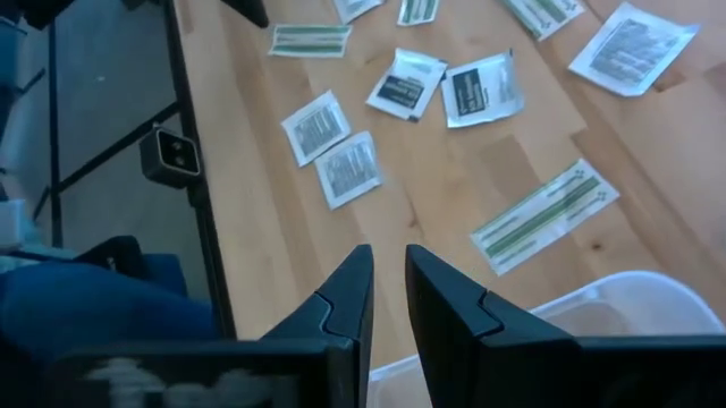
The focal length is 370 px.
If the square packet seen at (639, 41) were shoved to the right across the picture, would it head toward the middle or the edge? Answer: The edge
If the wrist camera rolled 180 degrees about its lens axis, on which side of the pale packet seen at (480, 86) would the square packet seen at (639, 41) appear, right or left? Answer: Left
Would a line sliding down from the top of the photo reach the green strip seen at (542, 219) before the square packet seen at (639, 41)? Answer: No
